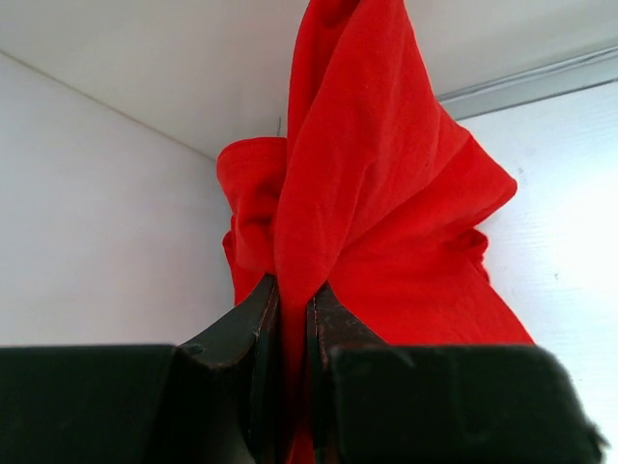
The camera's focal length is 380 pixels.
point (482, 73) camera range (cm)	35.6
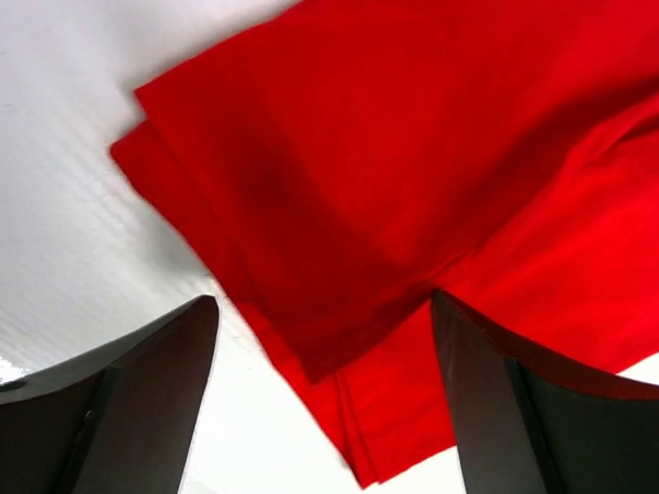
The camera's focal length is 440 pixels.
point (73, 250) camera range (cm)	14.8
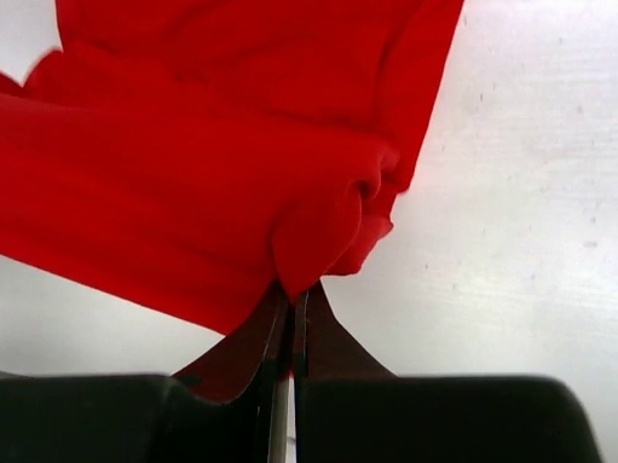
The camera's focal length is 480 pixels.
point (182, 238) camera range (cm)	17.0
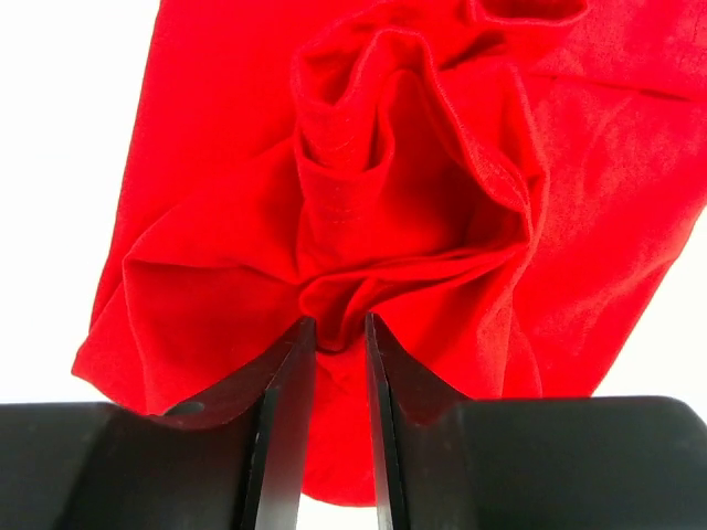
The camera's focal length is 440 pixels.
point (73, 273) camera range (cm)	18.4
